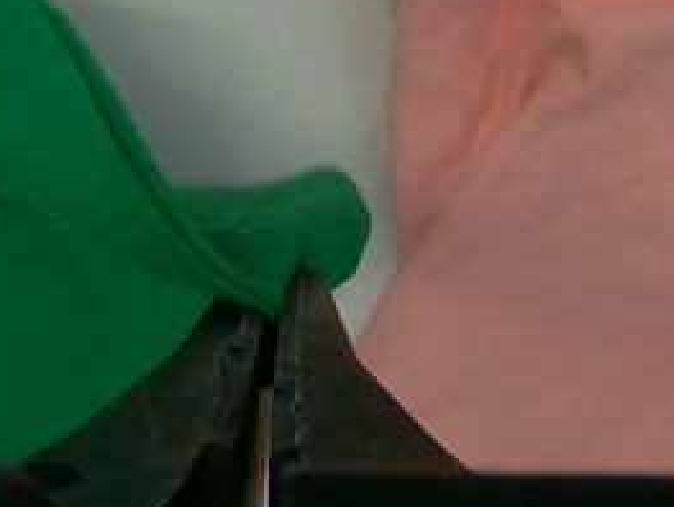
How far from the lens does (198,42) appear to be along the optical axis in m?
0.320

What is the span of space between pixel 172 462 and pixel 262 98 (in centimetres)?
25.8

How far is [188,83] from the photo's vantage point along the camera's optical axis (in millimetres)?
321

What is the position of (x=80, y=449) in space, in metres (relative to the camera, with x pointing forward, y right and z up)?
(0.083, -0.021, -0.016)

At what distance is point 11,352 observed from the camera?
0.296 meters

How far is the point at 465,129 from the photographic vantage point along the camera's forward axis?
329 millimetres

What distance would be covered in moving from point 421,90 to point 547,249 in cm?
7.1

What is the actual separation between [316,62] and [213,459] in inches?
10.35

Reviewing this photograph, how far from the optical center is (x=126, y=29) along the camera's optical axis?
0.314 meters

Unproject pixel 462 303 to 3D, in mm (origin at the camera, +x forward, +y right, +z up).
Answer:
(340, 42, -16)

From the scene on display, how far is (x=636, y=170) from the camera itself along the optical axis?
0.344 m

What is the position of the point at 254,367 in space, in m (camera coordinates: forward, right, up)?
(0.105, -0.008, -0.012)

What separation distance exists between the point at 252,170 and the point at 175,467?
0.257 metres

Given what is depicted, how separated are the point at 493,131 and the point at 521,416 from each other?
0.100 m

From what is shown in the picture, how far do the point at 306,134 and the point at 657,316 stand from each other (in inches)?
5.59

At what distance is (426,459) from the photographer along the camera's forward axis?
81 mm

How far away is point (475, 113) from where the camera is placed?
32.9cm

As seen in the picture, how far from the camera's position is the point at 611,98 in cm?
32.7
